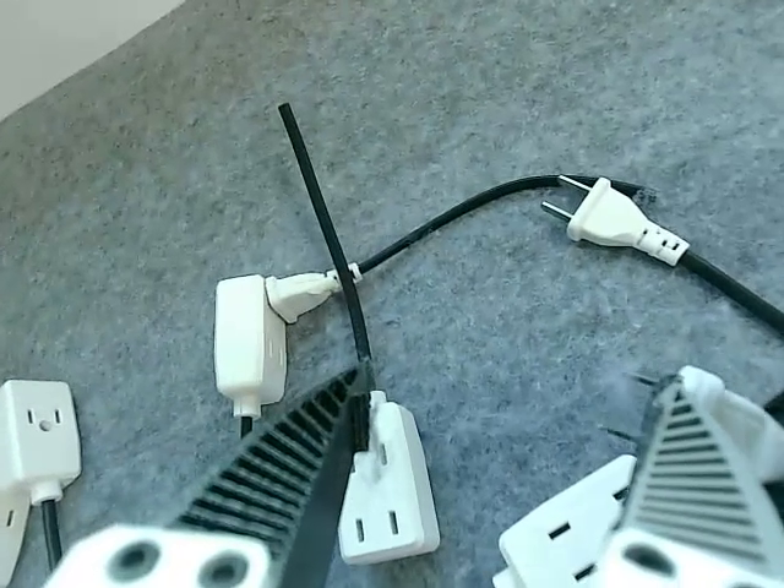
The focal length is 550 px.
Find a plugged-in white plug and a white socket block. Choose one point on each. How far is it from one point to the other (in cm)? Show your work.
Plugged-in white plug: at (300, 292), depth ≈ 25.9 cm
White socket block: at (386, 485), depth ≈ 19.9 cm
Offset across the image ≈ 8.1 cm
Depth offset = 25.9 − 19.9 = 6.0 cm
Total distance = √(offset across the image² + depth offset²) = √(8.1² + 6.0²) = 10.1 cm
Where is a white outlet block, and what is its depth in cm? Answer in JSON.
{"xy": [251, 344], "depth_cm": 24.0}
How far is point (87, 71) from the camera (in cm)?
47.5
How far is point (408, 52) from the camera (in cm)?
34.1
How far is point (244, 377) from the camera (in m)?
0.23
